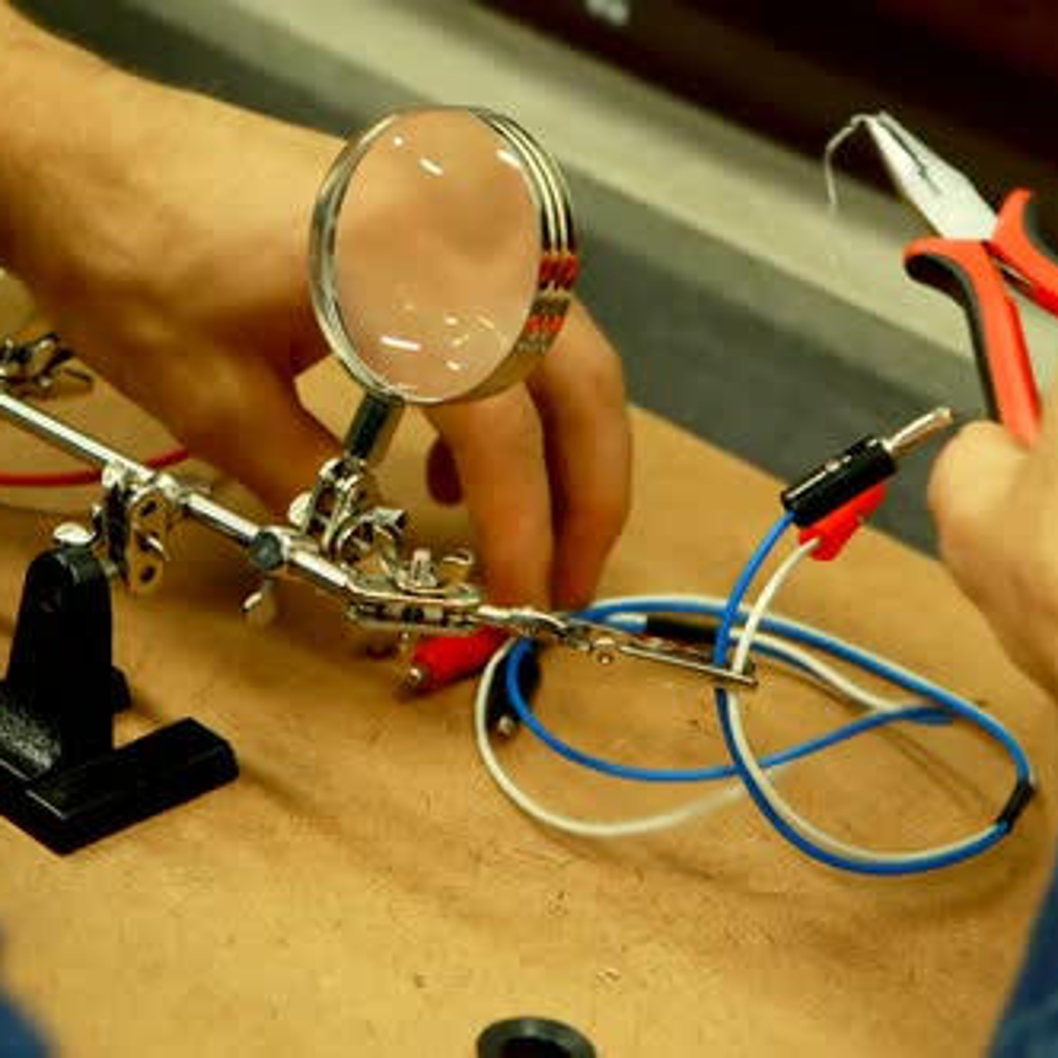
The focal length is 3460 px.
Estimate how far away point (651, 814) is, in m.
0.761
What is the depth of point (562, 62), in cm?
110.4
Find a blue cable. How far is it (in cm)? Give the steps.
Position in the image: (747, 766)
Edge pixels: (517, 645), (1027, 785)
Span in the image = sqrt((1027 - 517)^2 + (785 - 645)^2) = 529 px
Actual span: about 12.4 cm
Distance from the camera = focal length * actual span / span in the image = 3460 * 12.4 / 529 = 81.1 cm
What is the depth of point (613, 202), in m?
1.027
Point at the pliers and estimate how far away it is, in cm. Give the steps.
Position in the image: (979, 266)
Edge pixels: (890, 116), (1037, 434)
Span in the image = sqrt((1037 - 890)^2 + (434 - 116)^2) = 350 px
Actual span: about 7.7 cm
Distance from the camera = focal length * actual span / span in the image = 3460 * 7.7 / 350 = 76.1 cm
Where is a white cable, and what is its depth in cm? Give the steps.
Position in the image: (744, 654)
Edge pixels: (495, 782), (871, 654)
Span in the image = sqrt((871 - 495)^2 + (782 - 654)^2) = 397 px
Actual span: about 9.1 cm
Distance from the camera = focal length * actual span / span in the image = 3460 * 9.1 / 397 = 79.3 cm
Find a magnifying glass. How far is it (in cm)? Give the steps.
Position in the image: (441, 262)
Edge pixels: (371, 463), (479, 109)
Span in the image = sqrt((479 - 371)^2 + (463 - 109)^2) = 370 px
Actual span: about 7.7 cm
Distance from the camera = focal length * actual span / span in the image = 3460 * 7.7 / 370 = 72.0 cm
